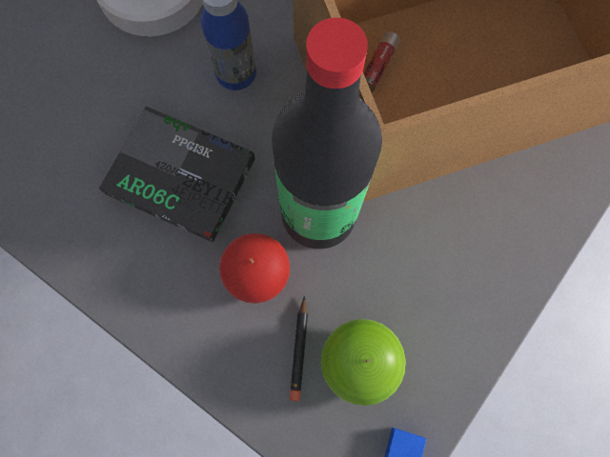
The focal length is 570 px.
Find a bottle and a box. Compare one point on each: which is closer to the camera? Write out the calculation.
Bottle: pixel (326, 139), depth ~ 34.2 cm
Box: pixel (178, 173), depth ~ 55.6 cm
Depths: 34.2 < 55.6
Closer to the camera: bottle
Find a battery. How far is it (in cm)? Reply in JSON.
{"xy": [380, 59], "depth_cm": 58.8}
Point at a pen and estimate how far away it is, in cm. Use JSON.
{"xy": [298, 352], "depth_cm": 52.5}
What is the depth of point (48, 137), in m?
0.59
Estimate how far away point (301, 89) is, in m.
0.60
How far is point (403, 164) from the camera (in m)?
0.49
